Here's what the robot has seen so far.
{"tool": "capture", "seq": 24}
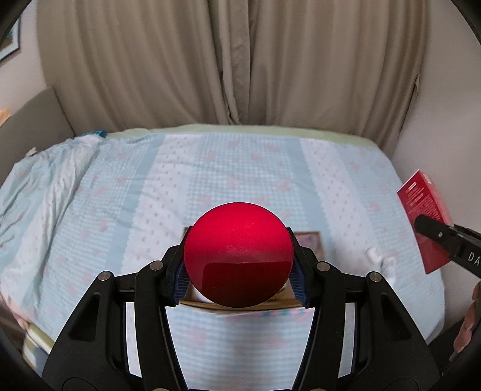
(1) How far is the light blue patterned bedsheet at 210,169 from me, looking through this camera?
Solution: 24.9 inches.
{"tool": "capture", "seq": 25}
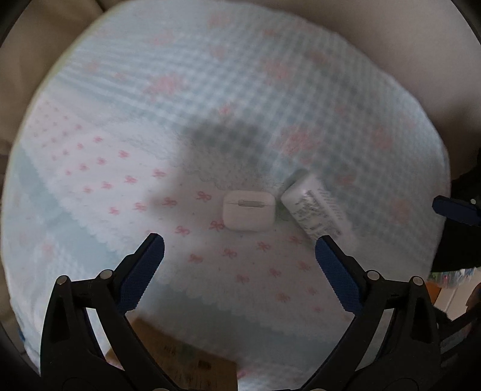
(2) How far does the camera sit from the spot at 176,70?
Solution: 7.4 inches.
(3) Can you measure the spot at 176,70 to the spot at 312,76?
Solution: 6.8 inches.
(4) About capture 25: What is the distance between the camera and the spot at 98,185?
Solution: 6.7 inches.
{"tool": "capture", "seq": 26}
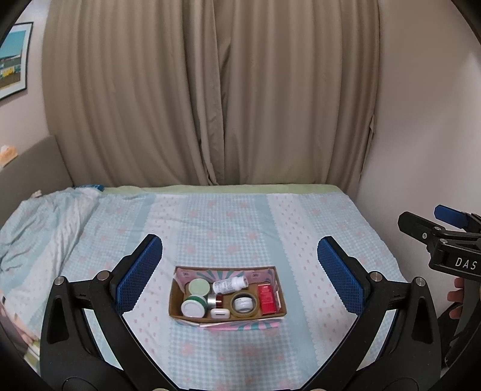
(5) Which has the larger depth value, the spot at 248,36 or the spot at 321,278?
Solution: The spot at 248,36.
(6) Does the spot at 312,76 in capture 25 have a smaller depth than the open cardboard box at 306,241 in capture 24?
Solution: Yep.
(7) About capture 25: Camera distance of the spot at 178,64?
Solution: 7.5 inches.
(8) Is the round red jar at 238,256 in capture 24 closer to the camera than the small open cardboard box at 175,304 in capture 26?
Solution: Yep.
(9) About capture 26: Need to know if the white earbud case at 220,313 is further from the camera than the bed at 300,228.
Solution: Nope.
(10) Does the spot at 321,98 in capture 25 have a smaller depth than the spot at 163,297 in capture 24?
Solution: Nope.
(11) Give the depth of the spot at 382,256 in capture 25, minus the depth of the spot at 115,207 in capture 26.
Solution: -24.2 inches.
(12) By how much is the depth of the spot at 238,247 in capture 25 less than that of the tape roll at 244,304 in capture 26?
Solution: 10.8 inches.
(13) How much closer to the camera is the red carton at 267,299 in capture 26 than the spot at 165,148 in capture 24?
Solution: 9.1 inches.
